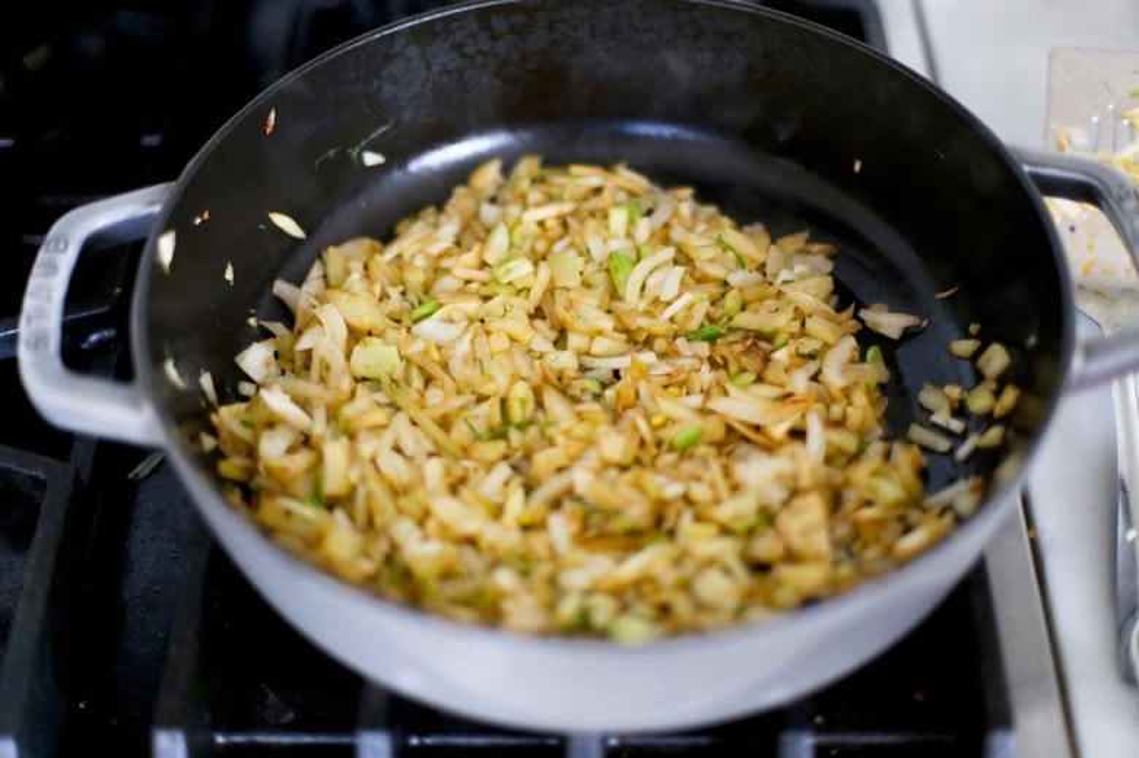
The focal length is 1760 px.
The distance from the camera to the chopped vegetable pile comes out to 59 centimetres.
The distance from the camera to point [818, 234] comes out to 66 centimetres.
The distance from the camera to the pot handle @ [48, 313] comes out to 50 centimetres.
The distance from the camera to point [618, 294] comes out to 64 centimetres.
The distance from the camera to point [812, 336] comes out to 62 centimetres.
